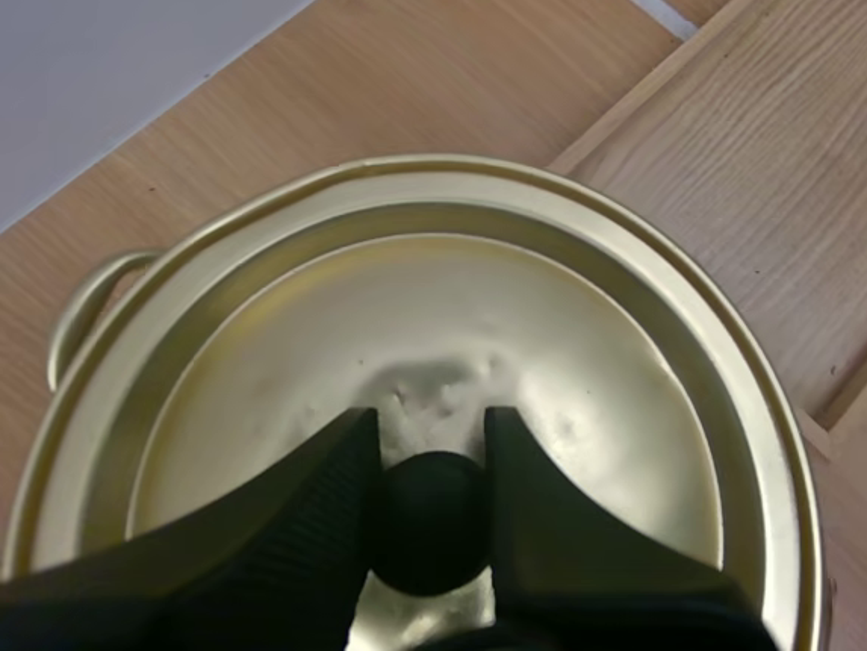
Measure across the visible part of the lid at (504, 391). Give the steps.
True size ≈ 16.0 cm
Edge pixels: (80, 352), (791, 418)
Size in pixels = √((791 − 80)² + (418 − 352)²) = 714 px
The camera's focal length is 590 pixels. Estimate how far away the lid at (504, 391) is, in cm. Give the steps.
Depth = focal length × true size ÷ size in pixels = 590 × 16.0 ÷ 714 = 13.2 cm
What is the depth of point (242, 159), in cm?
26.6
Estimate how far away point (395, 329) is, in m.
0.143
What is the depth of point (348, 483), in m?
0.105
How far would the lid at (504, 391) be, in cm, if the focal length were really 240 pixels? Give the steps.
Depth = focal length × true size ÷ size in pixels = 240 × 16.0 ÷ 714 = 5.4 cm
